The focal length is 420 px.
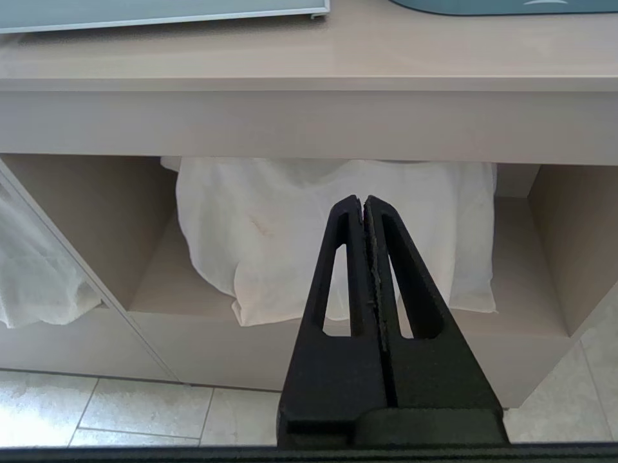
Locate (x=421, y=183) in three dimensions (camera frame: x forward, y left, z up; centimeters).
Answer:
(58.7, -16.1, 6.8)

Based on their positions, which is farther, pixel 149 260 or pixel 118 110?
pixel 149 260

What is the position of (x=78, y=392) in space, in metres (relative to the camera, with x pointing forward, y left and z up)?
(1.135, 0.615, -0.431)

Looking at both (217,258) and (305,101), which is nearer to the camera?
(305,101)

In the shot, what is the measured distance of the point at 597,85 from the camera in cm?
34.5

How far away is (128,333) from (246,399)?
35.8 cm

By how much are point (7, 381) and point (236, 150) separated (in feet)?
3.76

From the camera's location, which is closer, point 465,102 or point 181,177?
point 465,102

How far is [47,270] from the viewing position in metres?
0.83

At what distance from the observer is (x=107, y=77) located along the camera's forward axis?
40.5 centimetres

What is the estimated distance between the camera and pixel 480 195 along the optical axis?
0.63m

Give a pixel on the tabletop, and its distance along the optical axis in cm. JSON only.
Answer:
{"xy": [326, 58], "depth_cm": 39.3}

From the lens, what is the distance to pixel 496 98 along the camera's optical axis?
37.0cm

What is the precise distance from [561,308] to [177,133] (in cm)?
70.4

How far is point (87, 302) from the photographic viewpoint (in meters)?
0.82

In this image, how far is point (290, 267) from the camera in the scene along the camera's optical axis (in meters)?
0.73

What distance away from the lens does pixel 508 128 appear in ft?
1.29

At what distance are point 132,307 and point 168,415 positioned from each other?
0.41 metres
